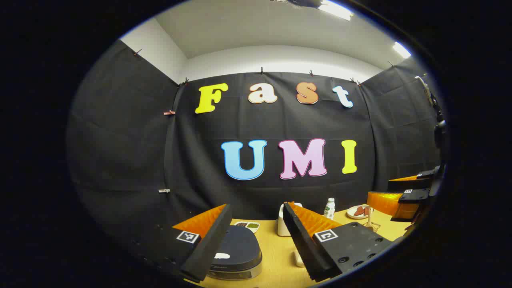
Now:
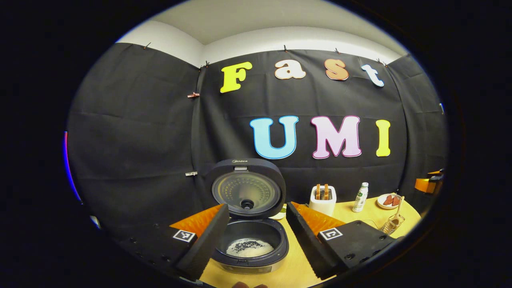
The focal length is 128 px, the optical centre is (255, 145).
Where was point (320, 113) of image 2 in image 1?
[287, 136]
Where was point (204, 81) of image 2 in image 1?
[181, 99]
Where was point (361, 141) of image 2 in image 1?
[326, 161]
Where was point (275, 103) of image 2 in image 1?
[246, 126]
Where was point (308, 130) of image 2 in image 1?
[276, 153]
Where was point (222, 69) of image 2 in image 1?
[199, 89]
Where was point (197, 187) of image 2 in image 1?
[170, 204]
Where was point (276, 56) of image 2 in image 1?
[252, 78]
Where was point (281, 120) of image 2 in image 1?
[250, 143]
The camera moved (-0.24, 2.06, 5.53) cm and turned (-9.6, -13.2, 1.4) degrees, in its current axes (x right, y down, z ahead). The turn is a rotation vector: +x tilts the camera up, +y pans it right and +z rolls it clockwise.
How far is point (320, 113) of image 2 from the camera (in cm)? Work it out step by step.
Same point in image 1: (287, 136)
Lens distortion: too large to triangulate
Depth ≈ 75.0 cm
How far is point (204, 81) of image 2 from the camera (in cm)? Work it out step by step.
Same point in image 1: (181, 99)
Lens distortion: too large to triangulate
Depth ≈ 103.0 cm
